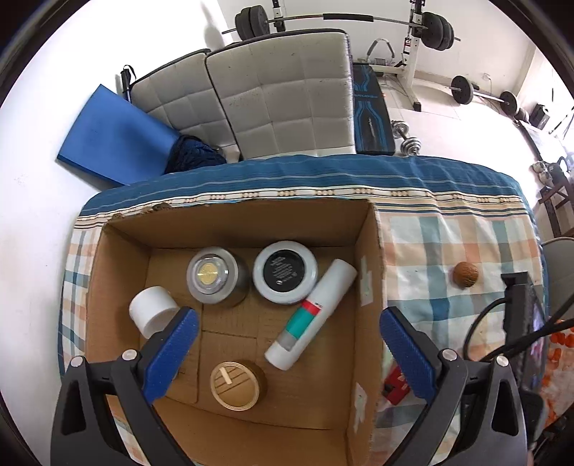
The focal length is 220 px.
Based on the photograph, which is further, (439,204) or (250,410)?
(439,204)

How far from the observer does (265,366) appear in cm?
23.1

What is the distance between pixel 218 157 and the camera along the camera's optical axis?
74.0cm

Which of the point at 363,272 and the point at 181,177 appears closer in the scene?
the point at 363,272

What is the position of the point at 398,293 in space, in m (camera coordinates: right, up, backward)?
(0.132, -0.059, -0.235)

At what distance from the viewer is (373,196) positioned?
0.895 ft

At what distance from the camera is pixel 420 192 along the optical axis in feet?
0.853

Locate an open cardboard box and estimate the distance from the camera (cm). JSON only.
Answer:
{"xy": [369, 251], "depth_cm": 18.3}

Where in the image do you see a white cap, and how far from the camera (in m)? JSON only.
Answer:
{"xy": [154, 312], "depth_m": 0.212}

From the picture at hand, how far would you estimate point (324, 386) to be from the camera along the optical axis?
0.211 m

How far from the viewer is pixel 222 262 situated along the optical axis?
229 mm

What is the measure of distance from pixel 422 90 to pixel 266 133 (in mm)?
1698

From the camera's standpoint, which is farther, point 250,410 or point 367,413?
point 250,410

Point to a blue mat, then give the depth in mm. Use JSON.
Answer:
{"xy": [111, 139], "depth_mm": 479}

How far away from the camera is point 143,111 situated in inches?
21.96

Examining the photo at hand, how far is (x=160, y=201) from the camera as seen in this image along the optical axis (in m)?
0.335

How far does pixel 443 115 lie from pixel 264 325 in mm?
1869

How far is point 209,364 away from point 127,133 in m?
0.739

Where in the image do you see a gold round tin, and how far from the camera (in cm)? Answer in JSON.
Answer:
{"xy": [235, 384], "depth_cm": 20.3}

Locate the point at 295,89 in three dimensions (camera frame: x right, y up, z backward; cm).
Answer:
(2.0, 42.2, -50.0)

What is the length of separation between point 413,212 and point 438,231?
1.73 inches
